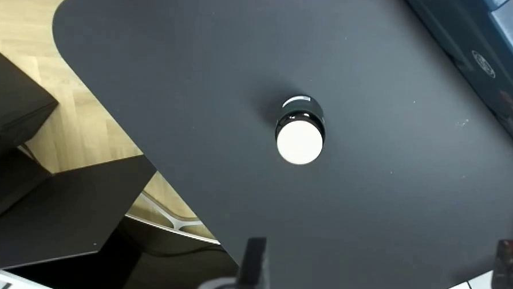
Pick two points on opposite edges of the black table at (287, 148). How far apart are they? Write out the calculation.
True size ≈ 43.5 cm
Edge pixels: (204, 222), (423, 29)
Apparent size = √((423 - 204)² + (222 - 29)²) = 292 px
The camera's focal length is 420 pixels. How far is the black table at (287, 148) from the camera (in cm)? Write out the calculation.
Distance from the camera = focal length × true size / apparent size = 420 × 43.5 / 292 = 62.6 cm
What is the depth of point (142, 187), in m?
1.184
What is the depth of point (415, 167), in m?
0.643
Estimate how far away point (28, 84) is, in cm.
133.3
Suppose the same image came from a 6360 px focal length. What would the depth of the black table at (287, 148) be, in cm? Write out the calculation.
Distance from the camera = focal length × true size / apparent size = 6360 × 43.5 / 292 = 947.5 cm
